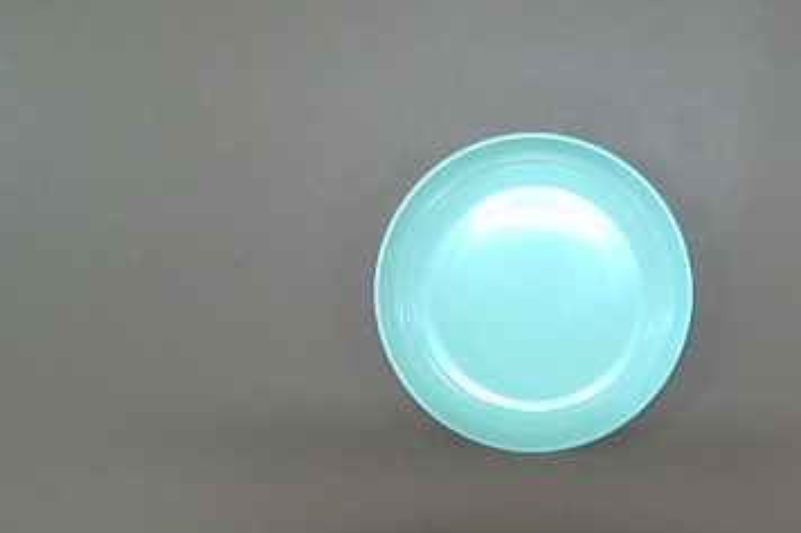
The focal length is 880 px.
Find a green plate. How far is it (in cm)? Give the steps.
Position in the image: (536, 295)
Opposite edges: (372, 293), (694, 293)
Apparent span = 694 - 372 = 322 px
Physical span: about 20.1 cm
Depth = focal length * physical span / apparent span = 880 * 20.1 / 322 = 54.9 cm
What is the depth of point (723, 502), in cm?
58.5
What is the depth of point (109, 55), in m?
0.55
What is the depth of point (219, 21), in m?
0.55
